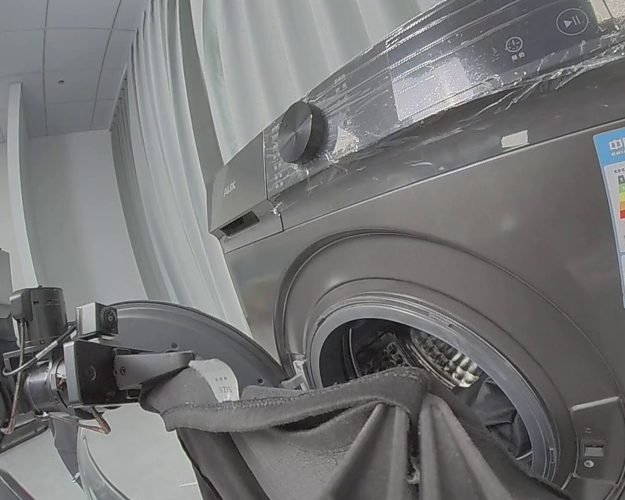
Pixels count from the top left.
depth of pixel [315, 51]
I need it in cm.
roughly 98.1cm
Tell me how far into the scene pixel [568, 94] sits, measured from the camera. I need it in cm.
roughly 11.6cm
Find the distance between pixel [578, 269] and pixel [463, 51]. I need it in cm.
roughly 16.2cm
